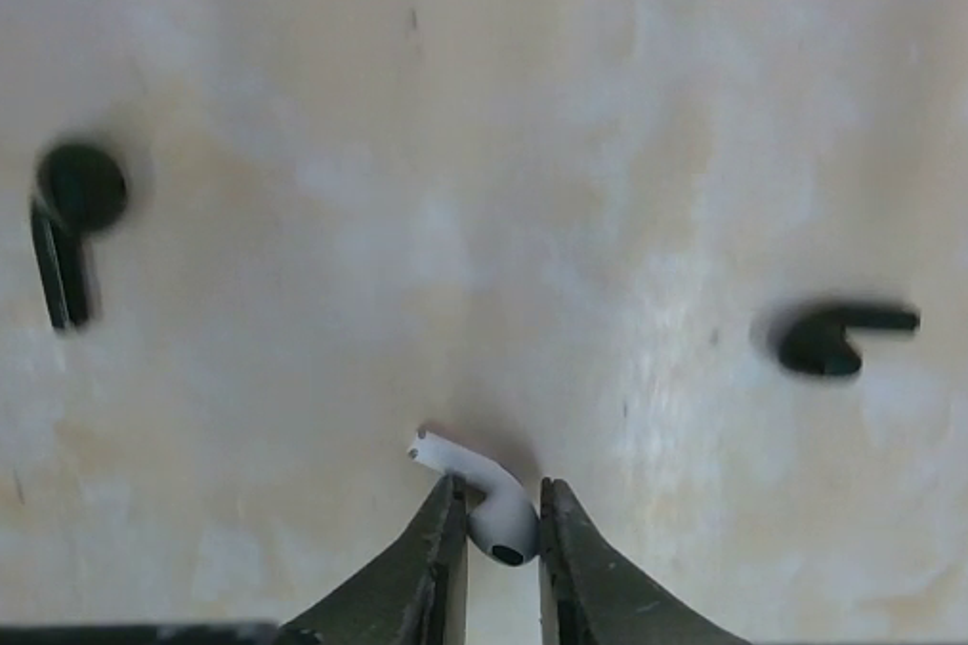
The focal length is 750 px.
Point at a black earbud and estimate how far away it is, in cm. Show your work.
Pixel: (79, 201)
Endpoints: (79, 144), (79, 327)
Size in the image = 327 - 144 = 183 px
Real size ≈ 3.1 cm
Distance from the camera = focal length * real size / size in the image = 750 * 3.1 / 183 = 12.7 cm
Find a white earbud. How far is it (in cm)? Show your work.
Pixel: (503, 525)
Endpoints: (439, 435), (530, 557)
Size in the image = sqrt((530 - 439)^2 + (557 - 435)^2) = 152 px
Real size ≈ 2.9 cm
Distance from the camera = focal length * real size / size in the image = 750 * 2.9 / 152 = 14.3 cm
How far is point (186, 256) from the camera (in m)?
0.131
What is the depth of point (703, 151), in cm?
14.0
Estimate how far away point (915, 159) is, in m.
0.147
